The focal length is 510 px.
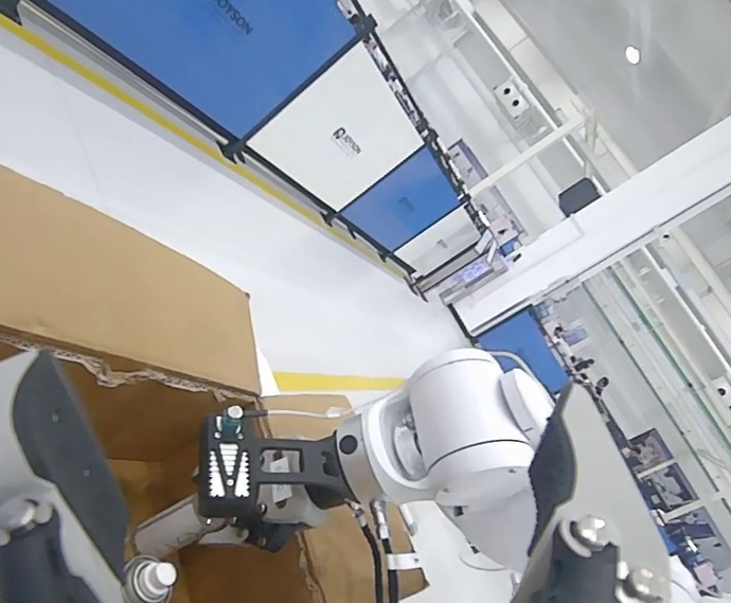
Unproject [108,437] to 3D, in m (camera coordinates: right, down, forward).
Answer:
(-0.245, 0.128, 0.449)

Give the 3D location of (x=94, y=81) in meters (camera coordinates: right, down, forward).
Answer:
(-1.215, -0.997, 2.251)

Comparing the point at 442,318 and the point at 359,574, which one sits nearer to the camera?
the point at 359,574

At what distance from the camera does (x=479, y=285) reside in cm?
663.4

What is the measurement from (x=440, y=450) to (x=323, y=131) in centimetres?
333.9

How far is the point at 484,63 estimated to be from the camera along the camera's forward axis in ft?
21.955

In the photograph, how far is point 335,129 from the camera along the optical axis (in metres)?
3.479

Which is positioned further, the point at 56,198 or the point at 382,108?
the point at 382,108

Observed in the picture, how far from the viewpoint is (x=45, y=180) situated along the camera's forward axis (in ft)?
5.263

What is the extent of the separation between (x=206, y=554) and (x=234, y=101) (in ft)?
9.423

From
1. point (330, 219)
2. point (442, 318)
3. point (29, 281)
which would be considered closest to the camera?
point (29, 281)

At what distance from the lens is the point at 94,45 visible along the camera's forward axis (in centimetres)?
225.8

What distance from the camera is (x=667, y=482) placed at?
22.628 ft

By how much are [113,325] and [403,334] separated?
4.166 meters

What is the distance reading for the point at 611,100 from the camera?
22.434 feet

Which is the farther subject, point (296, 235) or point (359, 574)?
point (296, 235)

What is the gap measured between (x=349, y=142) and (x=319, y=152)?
22.6 cm

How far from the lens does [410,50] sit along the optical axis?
6.393 m

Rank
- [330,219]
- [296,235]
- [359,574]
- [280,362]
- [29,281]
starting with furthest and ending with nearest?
[330,219] → [296,235] → [280,362] → [359,574] → [29,281]

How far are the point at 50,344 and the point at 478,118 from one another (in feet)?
22.742

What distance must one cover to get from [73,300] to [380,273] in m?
4.731

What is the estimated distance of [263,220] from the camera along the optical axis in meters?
3.129

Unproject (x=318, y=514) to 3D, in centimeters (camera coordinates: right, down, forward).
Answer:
(-3.6, 16.8, 38.1)
